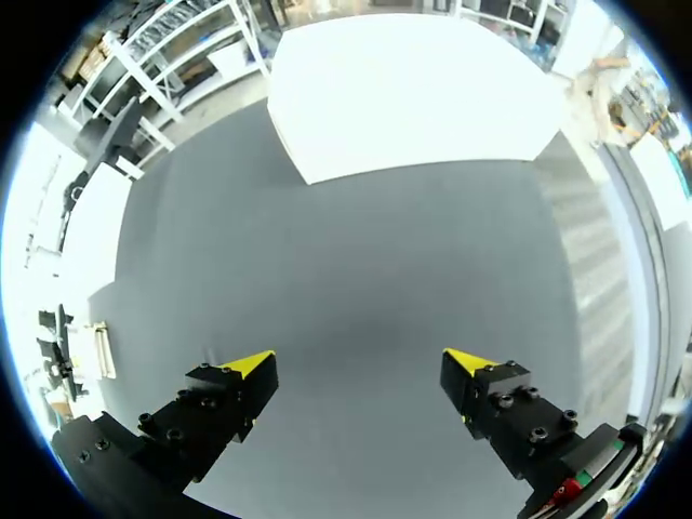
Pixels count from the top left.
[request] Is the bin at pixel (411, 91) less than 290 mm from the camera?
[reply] yep
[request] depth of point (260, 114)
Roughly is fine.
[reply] approximately 357 mm
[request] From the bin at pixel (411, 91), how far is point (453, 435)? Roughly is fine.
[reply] approximately 384 mm
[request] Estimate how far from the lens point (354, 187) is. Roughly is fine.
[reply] approximately 290 mm
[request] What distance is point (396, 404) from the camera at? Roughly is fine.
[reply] approximately 225 mm
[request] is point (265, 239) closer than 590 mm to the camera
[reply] yep
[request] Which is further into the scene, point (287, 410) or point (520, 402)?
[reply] point (287, 410)
